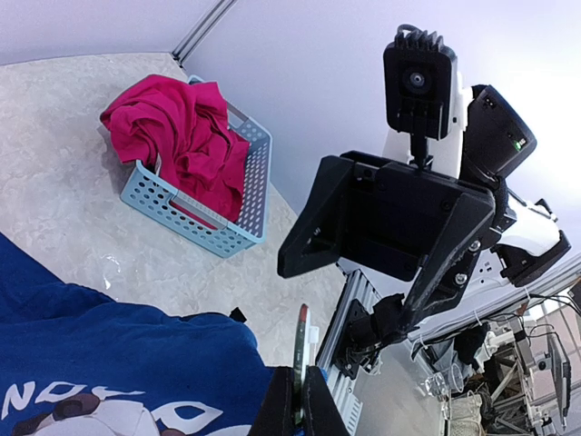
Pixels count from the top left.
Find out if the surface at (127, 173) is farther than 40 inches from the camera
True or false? false
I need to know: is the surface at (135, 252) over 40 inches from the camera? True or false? false
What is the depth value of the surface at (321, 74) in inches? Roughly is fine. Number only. 25
